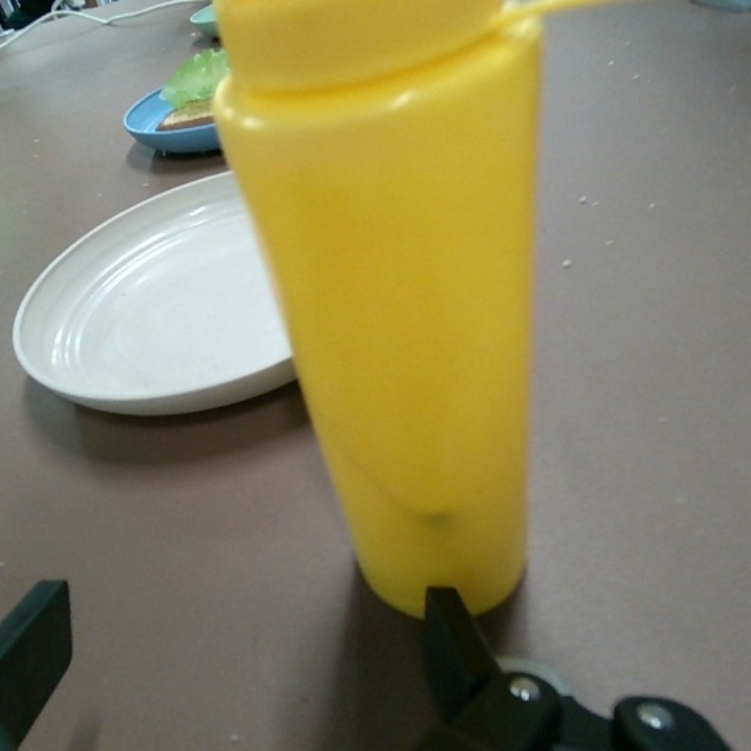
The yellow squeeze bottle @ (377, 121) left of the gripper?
No.
